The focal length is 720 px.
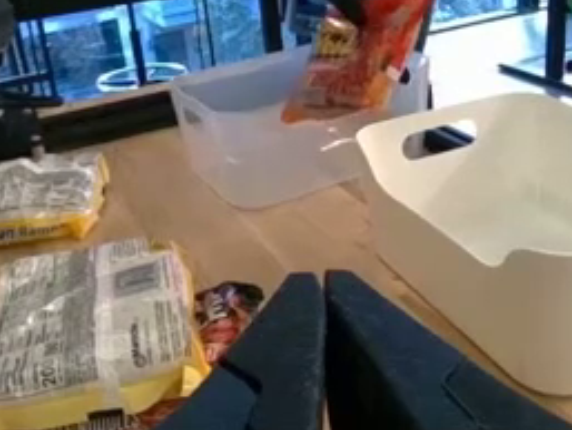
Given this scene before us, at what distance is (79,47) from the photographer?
3320mm

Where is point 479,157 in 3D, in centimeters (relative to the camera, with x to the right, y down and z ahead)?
(13.0, -4.0, 49.3)

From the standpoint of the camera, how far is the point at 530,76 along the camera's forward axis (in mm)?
3440

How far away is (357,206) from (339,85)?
128 millimetres

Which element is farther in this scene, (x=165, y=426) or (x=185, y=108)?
(x=185, y=108)

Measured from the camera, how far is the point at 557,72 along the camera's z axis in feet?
11.136

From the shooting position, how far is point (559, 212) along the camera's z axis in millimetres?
477

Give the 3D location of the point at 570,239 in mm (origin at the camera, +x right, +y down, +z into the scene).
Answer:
(177, 15, 459)

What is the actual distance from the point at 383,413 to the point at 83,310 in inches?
11.15

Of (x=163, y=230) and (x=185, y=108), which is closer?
(x=163, y=230)

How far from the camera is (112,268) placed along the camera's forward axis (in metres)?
0.367

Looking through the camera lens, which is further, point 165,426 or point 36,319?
point 36,319

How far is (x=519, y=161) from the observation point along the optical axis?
1.640 feet

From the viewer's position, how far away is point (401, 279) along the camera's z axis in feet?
1.472

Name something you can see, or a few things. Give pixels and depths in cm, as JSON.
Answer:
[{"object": "tub", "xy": [245, 128], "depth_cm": 55.9}]

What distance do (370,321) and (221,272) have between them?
0.394m

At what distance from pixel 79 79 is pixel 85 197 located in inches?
117.86

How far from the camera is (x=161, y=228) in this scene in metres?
0.548
